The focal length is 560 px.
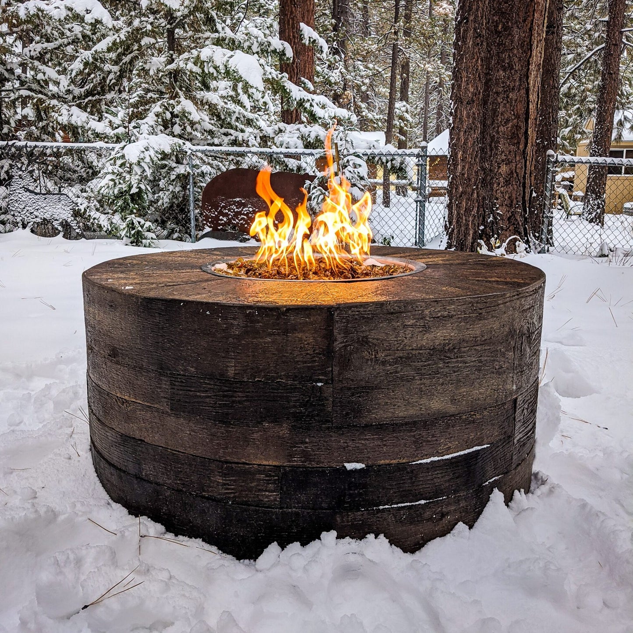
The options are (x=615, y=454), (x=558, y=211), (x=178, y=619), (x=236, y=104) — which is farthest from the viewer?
(x=558, y=211)

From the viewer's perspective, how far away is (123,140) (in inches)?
302

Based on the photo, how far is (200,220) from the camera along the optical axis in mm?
8227

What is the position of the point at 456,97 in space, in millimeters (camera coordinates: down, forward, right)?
(-2067, 5328, 1321)

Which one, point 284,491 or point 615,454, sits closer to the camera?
point 284,491

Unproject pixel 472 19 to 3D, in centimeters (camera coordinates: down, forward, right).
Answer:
(-265, 503, 139)

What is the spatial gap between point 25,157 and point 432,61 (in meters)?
19.3

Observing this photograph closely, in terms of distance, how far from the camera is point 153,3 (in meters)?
7.42

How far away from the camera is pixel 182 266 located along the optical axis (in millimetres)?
2459

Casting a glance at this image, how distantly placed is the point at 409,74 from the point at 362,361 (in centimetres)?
2450

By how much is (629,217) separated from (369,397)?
17.5m

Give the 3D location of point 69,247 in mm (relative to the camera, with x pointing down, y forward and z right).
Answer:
(-855, 7008, -3073)

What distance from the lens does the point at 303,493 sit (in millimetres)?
1717

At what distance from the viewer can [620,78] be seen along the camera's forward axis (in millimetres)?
16938

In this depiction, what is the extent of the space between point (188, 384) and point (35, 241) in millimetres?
6804

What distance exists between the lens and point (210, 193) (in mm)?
7617

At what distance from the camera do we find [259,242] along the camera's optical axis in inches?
293

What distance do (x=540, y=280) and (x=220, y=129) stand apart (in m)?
7.18

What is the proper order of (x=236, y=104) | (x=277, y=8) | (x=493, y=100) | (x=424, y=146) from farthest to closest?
(x=277, y=8) > (x=236, y=104) > (x=424, y=146) > (x=493, y=100)

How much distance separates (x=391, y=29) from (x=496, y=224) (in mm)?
13249

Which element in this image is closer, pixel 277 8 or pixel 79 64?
pixel 79 64

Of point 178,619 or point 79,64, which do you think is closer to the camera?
point 178,619

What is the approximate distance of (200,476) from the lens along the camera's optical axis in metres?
1.79
